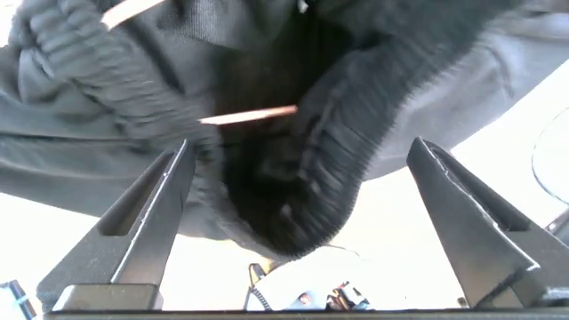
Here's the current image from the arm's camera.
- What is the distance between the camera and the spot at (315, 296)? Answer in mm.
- The distance from the camera to the spot at (315, 296) is 910mm.
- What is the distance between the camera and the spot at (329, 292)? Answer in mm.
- The distance from the camera to the spot at (329, 292) is 920mm.
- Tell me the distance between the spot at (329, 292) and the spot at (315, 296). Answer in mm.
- The spot at (329, 292) and the spot at (315, 296) are 48mm apart.
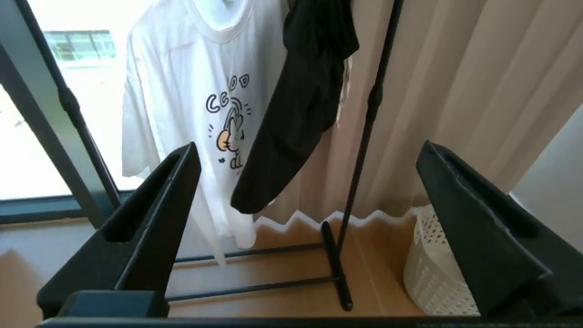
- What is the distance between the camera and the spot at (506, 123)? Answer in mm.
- The distance from the camera to the spot at (506, 123) is 1234mm.
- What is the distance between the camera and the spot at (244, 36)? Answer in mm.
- The distance from the camera to the spot at (244, 36) is 664mm.
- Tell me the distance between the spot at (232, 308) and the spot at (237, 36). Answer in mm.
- The spot at (232, 308) and the spot at (237, 36) are 1036mm apart.
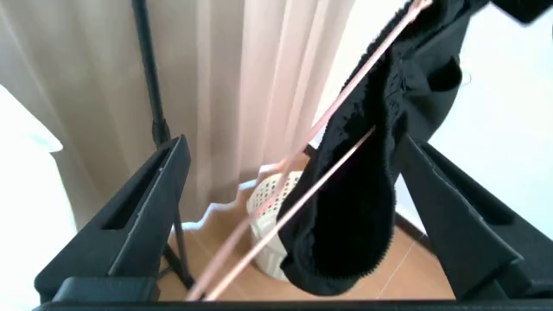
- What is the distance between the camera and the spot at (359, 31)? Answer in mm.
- The distance from the camera to the spot at (359, 31) is 1278mm.
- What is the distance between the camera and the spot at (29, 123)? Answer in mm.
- The distance from the camera to the spot at (29, 123) is 510mm.
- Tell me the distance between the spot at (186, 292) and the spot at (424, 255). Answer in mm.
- The spot at (186, 292) and the spot at (424, 255) are 1186mm apart.
